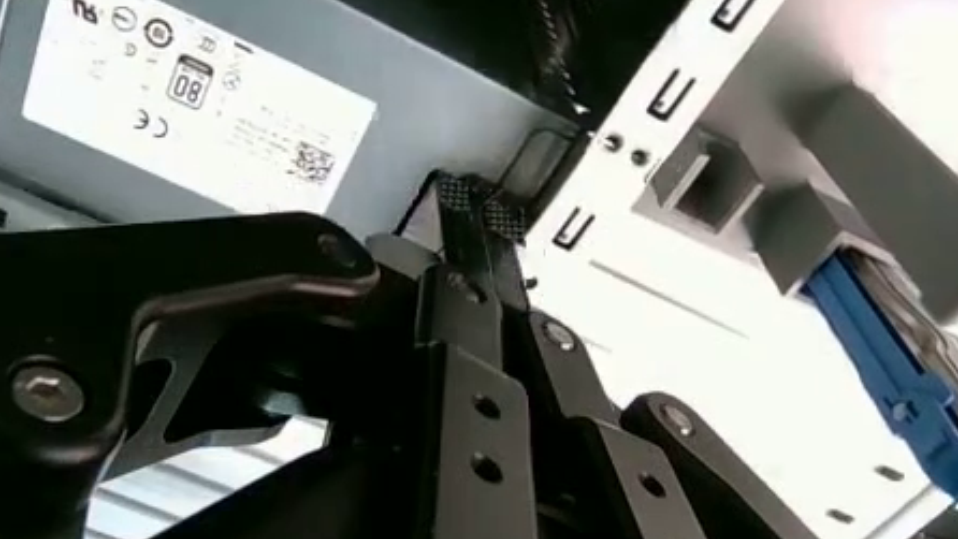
1. How much does the white label at pixel 136,78 measure along its longest side?
3.0 inches
